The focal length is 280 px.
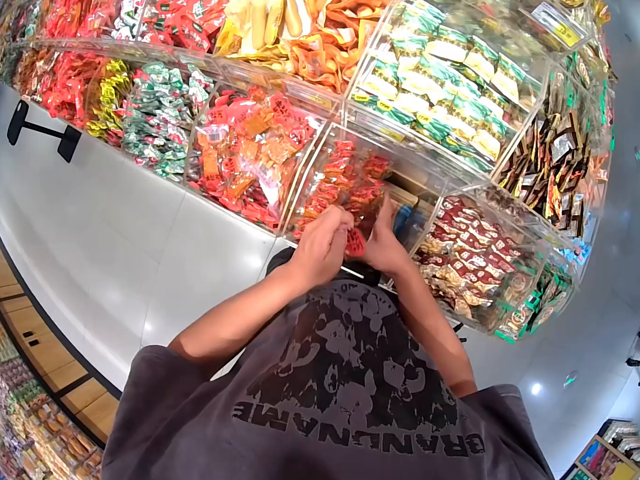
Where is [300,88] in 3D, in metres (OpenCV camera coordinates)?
(-0.034, -0.229, 0.387)

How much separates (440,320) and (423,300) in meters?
0.044

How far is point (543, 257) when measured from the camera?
47.7cm

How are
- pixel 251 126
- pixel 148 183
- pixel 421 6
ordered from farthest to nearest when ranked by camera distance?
pixel 148 183 > pixel 251 126 > pixel 421 6

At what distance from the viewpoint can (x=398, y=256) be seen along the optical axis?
0.458 metres

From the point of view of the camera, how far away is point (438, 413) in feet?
0.709

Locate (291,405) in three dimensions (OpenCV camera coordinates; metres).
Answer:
(-0.027, 0.140, 0.211)

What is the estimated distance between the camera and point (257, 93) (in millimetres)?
441

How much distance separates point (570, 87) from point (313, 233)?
0.573 metres

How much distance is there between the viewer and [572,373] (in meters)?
1.484

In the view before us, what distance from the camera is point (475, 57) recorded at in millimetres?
316

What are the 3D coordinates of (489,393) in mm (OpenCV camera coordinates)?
(214, 200, 278)

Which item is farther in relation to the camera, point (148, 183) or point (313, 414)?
point (148, 183)

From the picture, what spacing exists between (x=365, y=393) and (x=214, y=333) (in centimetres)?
21.6

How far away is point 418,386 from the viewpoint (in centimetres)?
25.9

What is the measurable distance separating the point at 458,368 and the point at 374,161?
15.04 inches

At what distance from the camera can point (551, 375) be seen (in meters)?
1.521

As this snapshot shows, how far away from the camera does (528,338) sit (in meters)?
1.540

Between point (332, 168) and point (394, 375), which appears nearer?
point (394, 375)

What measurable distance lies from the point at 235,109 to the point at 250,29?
17.5 centimetres

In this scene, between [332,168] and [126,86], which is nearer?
[332,168]

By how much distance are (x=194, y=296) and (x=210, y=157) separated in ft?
3.912

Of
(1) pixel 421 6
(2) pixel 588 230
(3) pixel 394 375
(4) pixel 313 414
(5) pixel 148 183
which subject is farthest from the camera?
(5) pixel 148 183
